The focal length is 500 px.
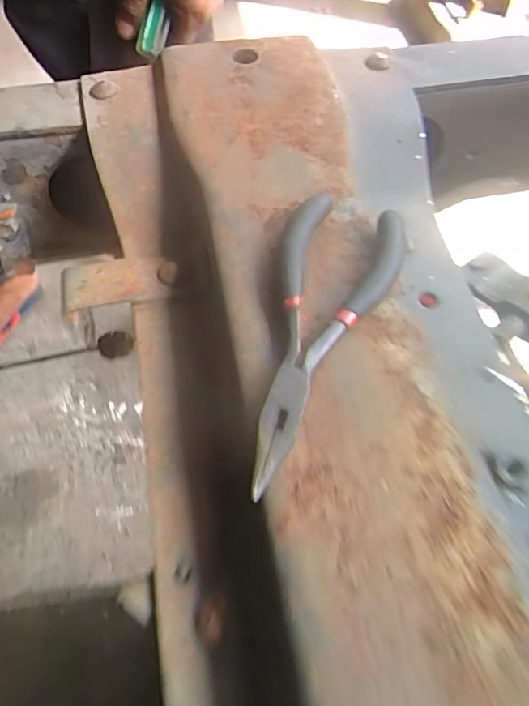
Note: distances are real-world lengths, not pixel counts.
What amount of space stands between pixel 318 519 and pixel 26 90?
0.911 feet

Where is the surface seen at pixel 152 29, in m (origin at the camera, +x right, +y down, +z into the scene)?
(-0.090, -0.260, 0.387)

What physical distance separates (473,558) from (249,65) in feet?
0.84

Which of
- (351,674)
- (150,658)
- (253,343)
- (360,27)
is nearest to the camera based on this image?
(351,674)

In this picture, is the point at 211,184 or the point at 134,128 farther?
the point at 134,128

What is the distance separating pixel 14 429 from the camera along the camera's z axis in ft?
2.79

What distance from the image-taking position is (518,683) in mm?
135

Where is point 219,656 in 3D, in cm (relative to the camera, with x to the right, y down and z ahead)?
(-1.4, 9.3, 16.1)

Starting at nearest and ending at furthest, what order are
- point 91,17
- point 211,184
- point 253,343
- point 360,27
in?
point 253,343
point 211,184
point 91,17
point 360,27

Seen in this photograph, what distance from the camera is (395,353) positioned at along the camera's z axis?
18.1 centimetres

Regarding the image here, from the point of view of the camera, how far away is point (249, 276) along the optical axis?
0.643ft

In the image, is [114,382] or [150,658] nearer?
[150,658]

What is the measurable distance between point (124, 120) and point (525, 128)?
14.79 inches

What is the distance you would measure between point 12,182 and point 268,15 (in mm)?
1606

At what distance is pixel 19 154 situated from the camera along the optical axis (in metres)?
0.27

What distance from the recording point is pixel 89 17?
16.00 inches

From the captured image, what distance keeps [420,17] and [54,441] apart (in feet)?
4.52

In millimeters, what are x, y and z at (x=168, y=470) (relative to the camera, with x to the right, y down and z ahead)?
(-36, 43, 189)

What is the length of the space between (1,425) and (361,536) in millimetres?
848

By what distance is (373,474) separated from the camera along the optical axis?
160 millimetres

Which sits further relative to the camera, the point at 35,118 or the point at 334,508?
the point at 35,118

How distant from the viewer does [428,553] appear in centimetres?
14.9

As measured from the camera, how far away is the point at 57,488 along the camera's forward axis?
0.55 meters
